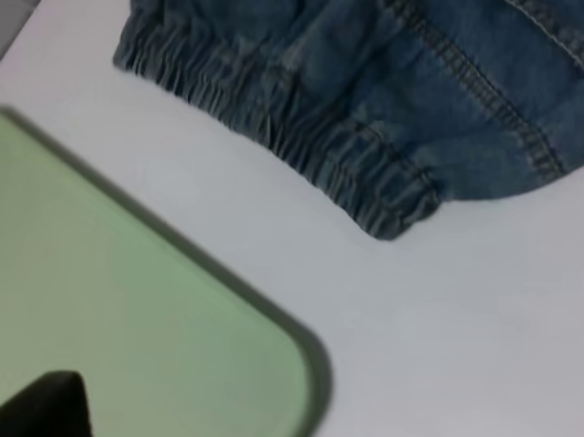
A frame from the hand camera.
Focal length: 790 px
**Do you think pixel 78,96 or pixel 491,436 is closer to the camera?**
pixel 491,436

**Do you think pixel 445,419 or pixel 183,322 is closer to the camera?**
pixel 445,419

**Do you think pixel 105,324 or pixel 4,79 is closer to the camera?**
pixel 105,324

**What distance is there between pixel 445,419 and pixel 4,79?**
~380 millimetres

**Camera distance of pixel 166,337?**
~391 millimetres

